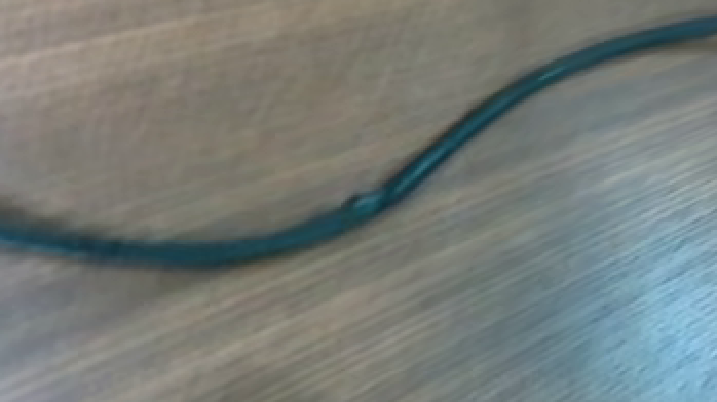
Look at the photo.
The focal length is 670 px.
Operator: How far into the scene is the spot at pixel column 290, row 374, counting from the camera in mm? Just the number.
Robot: 143
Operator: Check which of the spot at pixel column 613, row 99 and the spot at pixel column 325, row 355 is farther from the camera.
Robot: spot at pixel column 613, row 99
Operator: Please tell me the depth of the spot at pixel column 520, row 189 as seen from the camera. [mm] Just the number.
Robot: 171
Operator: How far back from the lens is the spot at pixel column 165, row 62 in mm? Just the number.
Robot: 165
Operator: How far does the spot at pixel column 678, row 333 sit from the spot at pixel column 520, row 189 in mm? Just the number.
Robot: 57
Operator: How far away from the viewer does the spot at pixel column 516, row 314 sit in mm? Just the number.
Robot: 157
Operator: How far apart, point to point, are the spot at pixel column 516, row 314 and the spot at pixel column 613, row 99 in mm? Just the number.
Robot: 75
